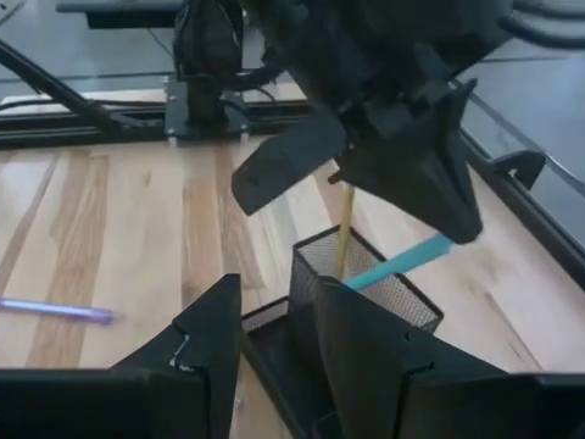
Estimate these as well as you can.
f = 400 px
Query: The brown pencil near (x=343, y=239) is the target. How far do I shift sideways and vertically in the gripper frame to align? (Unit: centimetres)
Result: 7.0 right; 6.8 down
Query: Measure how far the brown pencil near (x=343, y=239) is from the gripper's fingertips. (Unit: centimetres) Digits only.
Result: 21.5
